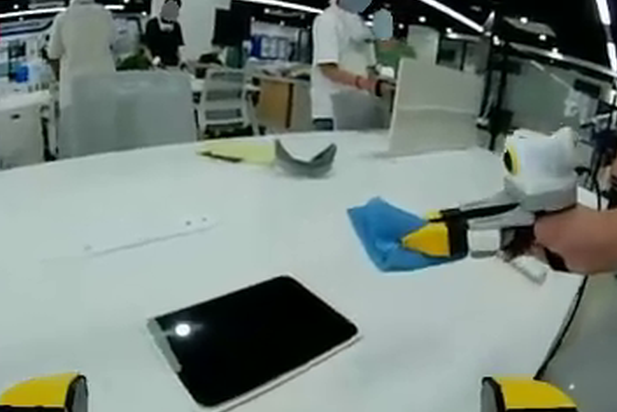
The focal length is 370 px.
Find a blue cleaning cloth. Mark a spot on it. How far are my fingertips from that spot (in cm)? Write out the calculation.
Where the fingertips would meet: at (269, 362), depth ≈ 12.4 cm
Blue cleaning cloth: at (381, 225), depth ≈ 35.9 cm
Ahead = object depth - fingertip depth = 35.9 - 12.4 = 23.5 cm
Right of the fingertips ≈ 10.5 cm
Down from the fingertips ≈ -4.4 cm
Distance = √(ahead² + right² + down²) = √(23.5² + 10.5² + (-4.4)²) = 26.1 cm
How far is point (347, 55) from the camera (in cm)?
169.6
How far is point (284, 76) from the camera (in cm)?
482.3
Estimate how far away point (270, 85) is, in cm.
479.8
